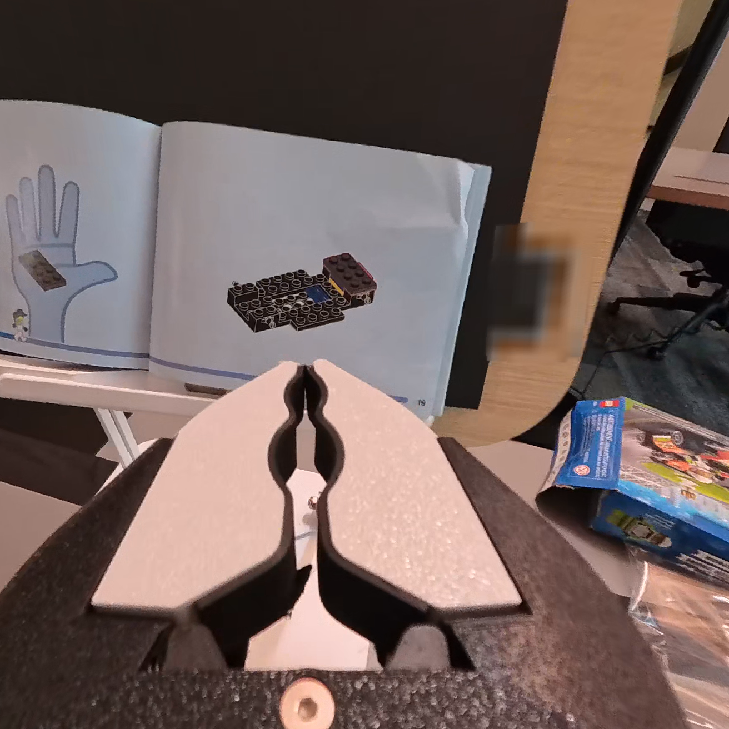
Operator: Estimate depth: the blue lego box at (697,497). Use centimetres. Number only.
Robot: 37.5
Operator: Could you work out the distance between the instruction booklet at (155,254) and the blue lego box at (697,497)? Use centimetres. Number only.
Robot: 41.9
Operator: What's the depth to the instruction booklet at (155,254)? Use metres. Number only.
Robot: 0.188
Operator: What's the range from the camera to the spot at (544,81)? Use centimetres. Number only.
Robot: 19.1
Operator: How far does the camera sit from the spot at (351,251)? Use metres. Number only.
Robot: 0.186
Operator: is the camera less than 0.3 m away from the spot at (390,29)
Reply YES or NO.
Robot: YES
